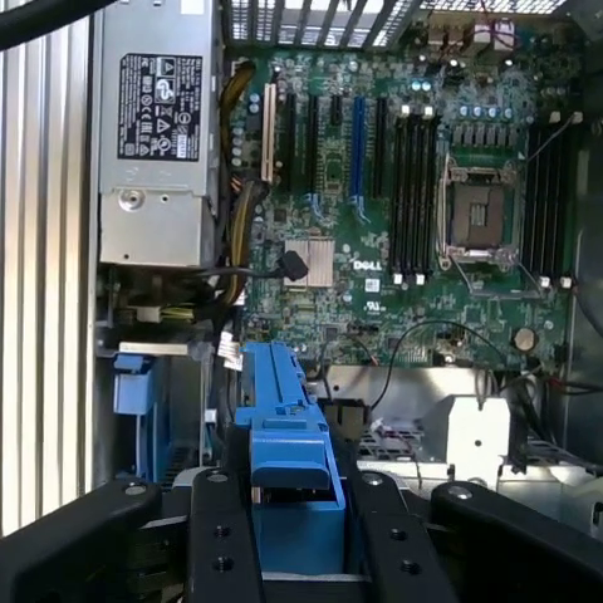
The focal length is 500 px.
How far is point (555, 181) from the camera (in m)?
0.46
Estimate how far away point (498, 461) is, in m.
0.39
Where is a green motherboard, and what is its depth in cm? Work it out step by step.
Location: (328, 210)
Edges: (400, 364), (408, 49)
Size in the image = sqrt((408 - 400)^2 + (364 - 49)^2) = 315 px
Actual size ≈ 29.1 cm
Depth = focal length * actual size / size in the image = 500 * 29.1 / 315 = 46.2 cm
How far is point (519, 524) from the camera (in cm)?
9.0
